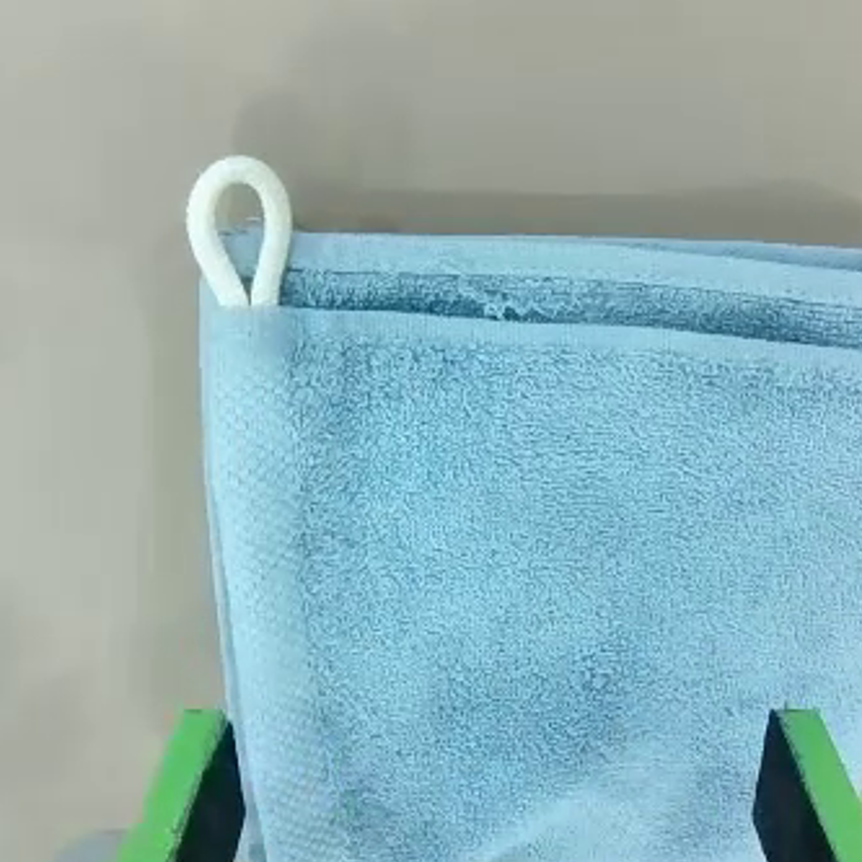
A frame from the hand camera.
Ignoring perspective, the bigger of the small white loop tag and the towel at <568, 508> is the towel.
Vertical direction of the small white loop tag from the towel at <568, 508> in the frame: up
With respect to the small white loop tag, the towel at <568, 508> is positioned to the right in the frame.
